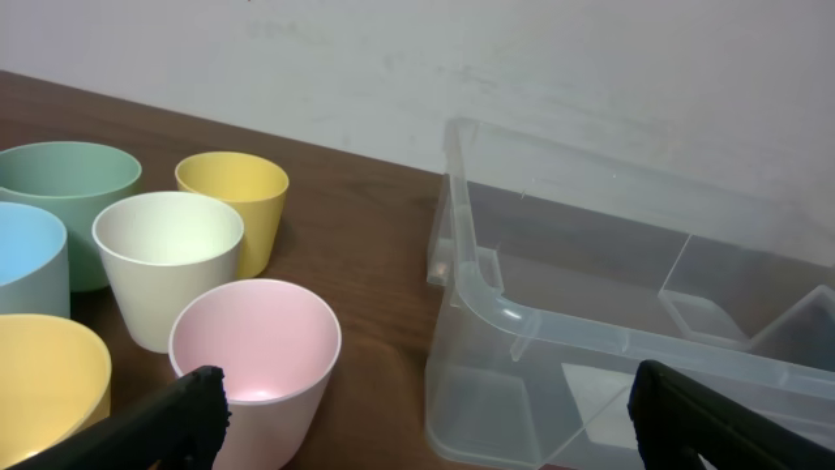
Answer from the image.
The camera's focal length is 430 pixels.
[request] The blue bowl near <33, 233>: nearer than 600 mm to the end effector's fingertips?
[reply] yep
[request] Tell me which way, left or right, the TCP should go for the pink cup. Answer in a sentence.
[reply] To reach the pink cup, the hand has to go left.
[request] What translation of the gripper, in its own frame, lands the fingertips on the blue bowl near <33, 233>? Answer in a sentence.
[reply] It's 213 mm to the left, 28 mm down and 137 mm forward in the gripper's frame.
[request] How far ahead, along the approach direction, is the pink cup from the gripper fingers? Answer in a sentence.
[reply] The fingertips would come level with the pink cup after a forward move of 120 mm.
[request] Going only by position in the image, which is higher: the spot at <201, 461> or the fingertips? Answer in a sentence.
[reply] In the image, the fingertips appear higher than the spot at <201, 461>.
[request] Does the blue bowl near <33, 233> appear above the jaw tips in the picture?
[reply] Yep.
